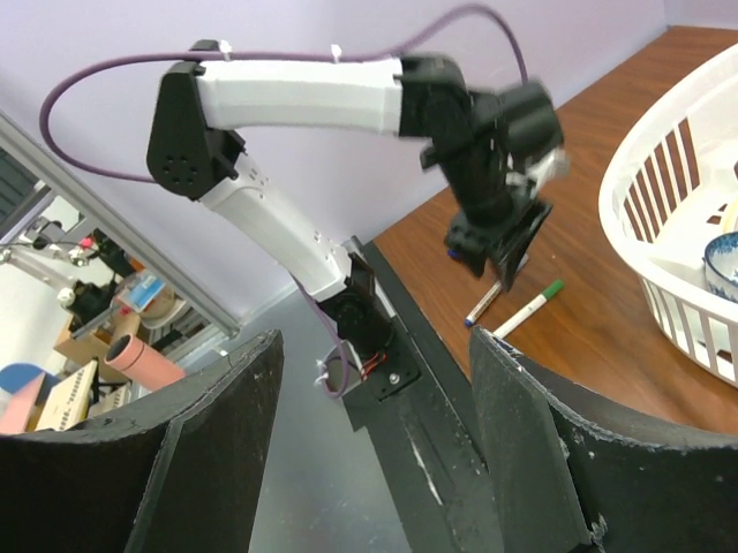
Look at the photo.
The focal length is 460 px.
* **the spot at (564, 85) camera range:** 34 inches
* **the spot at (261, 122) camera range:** 16 inches
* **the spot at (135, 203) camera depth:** 29 inches
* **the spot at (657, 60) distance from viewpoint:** 32 inches
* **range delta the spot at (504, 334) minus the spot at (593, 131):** -7 inches
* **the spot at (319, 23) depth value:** 27 inches
